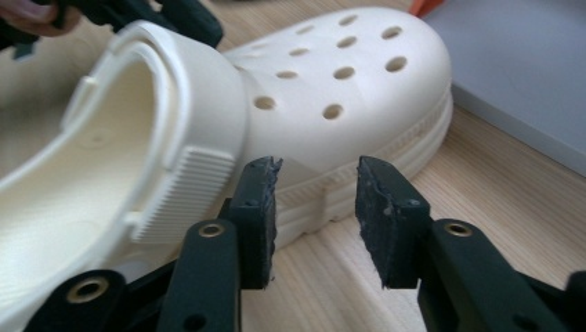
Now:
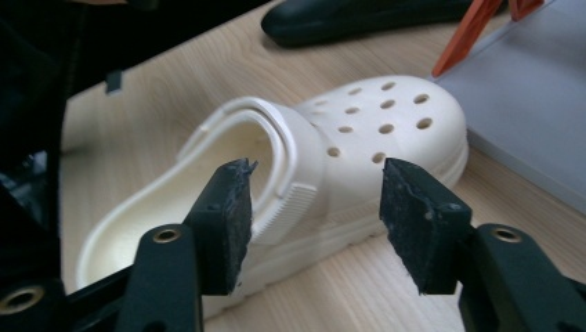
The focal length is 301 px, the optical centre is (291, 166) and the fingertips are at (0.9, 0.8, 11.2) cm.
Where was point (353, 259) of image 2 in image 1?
[308, 252]
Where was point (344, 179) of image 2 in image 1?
[281, 141]
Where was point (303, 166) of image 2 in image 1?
[204, 120]
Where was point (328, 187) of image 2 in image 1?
[255, 154]
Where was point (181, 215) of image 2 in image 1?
[81, 205]
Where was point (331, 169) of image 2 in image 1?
[258, 127]
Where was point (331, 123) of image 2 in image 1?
[267, 68]
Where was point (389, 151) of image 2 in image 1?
[347, 103]
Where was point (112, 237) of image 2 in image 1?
out of view
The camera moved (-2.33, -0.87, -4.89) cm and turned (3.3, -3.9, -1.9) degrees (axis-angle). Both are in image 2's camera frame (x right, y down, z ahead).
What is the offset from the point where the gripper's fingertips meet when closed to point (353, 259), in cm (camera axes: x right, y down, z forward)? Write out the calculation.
Same point in image 1: (308, 252)
Lens distortion: small
Without the rotation = (308, 252) rotated by (-3.3, 3.9, 1.9) degrees = (326, 273)
Parallax in x = 326 − 353 = -27 px
Pixels from centre = 326 − 291 = 35 px
Depth = (focal length × move right − pixels from centre × move ahead) / parallax = (301 × (-2.33) − 35 × (-4.89)) / (-27) = (-701.33 − (-171.15)) / (-27) = -530.18 / (-27) = 19.6 cm
Right of the camera = (x − centre x) × depth / focal length = (353 − 291) × 19.6 / 301 = 4.0 cm
Down from the camera = (y − centre y) × depth / focal length = (259 − 166) × 19.6 / 301 = 6.1 cm
Offset = (right, down, depth) − fingertips = (4.0, 6.1, 19.6) − (0.9, 0.8, 11.2) = (3.1, 5.3, 8.4) cm
Is that point where the fingertips would close? no
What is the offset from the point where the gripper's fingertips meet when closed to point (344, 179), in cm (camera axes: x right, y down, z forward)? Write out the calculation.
Same point in image 1: (281, 141)
Lens distortion: small
Without the rotation = (281, 141) rotated by (-3.3, 3.9, 1.9) degrees = (302, 158)
Parallax in x = 302 − 344 = -42 px
Pixels from centre = 302 − 291 = 11 px
Depth = (focal length × move right − pixels from centre × move ahead) / parallax = (301 × (-2.33) − 11 × (-4.89)) / (-42) = (-701.33 − (-53.79)) / (-42) = -647.54 / (-42) = 15.4 cm
Right of the camera = (x − centre x) × depth / focal length = (344 − 291) × 15.4 / 301 = 2.7 cm
Down from the camera = (y − centre y) × depth / focal length = (179 − 166) × 15.4 / 301 = 0.7 cm
Offset = (right, down, depth) − fingertips = (2.7, 0.7, 15.4) − (0.9, 0.8, 11.2) = (1.8, -0.1, 4.2) cm
Is that point where the fingertips would close? no
